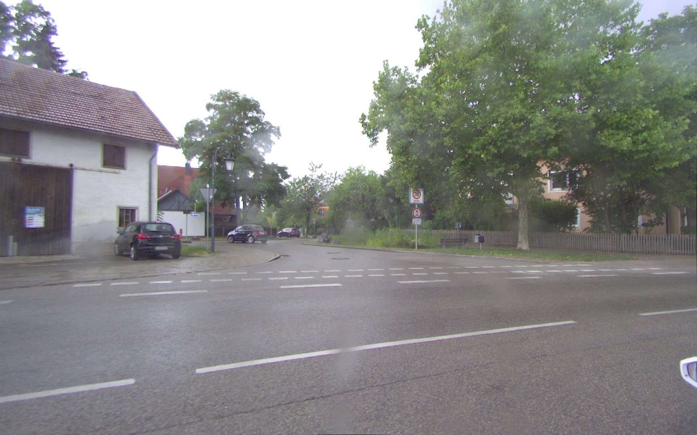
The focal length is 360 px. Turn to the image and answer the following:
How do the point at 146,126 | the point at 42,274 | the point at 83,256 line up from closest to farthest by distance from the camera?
the point at 42,274 < the point at 83,256 < the point at 146,126

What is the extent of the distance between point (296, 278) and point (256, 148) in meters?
32.1

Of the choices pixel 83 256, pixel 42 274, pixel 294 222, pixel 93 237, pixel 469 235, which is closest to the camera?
pixel 42 274

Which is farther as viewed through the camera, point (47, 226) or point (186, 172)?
point (186, 172)

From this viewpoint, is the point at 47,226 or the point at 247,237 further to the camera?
the point at 247,237

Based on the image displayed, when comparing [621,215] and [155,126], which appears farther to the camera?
[621,215]

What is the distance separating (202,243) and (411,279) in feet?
42.5

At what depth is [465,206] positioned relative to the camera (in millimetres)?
24910

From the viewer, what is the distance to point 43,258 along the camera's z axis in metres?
12.5

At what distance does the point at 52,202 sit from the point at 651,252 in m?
27.1

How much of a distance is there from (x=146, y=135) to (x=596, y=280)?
744 inches

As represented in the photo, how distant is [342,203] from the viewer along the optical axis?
54.2 meters

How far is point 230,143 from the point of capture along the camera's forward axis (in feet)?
112

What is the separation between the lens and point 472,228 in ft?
89.5

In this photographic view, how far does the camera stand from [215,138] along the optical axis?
107ft

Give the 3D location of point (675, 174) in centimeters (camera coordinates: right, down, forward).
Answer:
(1492, -204, 1643)

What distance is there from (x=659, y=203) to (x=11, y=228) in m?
30.2

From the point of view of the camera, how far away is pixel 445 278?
9.16 m

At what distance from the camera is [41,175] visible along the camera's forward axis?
14.7 meters

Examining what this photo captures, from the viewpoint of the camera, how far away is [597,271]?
1111 cm

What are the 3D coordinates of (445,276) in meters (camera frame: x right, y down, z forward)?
(2.50, 1.44, 9.49)

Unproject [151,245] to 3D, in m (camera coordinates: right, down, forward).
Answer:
(-7.41, 0.91, 13.23)

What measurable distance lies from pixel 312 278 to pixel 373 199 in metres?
48.5
